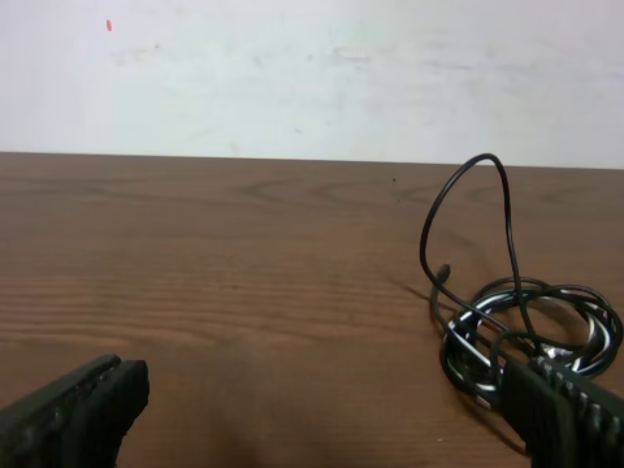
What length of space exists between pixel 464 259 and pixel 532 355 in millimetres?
128

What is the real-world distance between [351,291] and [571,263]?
0.24 metres

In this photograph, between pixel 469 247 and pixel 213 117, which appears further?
pixel 213 117

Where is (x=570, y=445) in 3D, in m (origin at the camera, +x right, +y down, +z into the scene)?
(0.048, 0.039, 0.076)

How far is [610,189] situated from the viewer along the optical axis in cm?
57.8

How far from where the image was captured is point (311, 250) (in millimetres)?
425

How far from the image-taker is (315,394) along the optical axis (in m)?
0.28

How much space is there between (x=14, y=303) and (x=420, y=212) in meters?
0.41

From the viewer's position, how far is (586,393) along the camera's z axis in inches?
2.81

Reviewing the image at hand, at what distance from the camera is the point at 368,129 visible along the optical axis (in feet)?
1.96

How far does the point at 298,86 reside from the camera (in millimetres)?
562

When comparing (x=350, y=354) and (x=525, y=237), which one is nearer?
(x=350, y=354)

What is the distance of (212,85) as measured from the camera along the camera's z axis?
1.826ft

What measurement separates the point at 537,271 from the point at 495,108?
0.939ft

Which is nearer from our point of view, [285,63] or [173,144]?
[285,63]

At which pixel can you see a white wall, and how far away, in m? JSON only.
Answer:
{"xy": [325, 78], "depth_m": 0.559}

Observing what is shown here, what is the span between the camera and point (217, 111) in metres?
0.57

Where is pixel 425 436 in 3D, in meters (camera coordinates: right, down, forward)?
(0.071, 0.126, 0.260)
